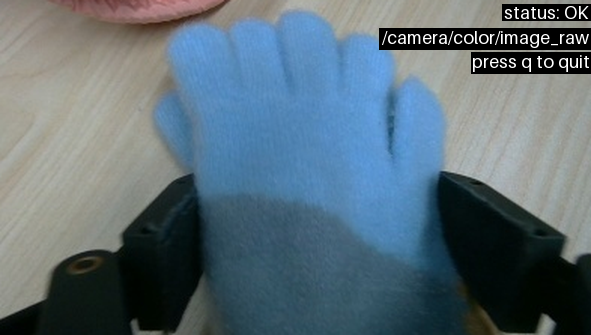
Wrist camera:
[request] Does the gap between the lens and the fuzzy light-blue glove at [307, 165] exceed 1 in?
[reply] yes
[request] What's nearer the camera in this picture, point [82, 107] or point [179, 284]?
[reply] point [179, 284]
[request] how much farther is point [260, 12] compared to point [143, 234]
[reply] approx. 2.7 in
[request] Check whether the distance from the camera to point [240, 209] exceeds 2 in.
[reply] yes
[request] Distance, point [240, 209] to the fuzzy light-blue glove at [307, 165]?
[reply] approx. 0.8 in
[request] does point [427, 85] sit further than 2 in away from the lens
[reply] yes
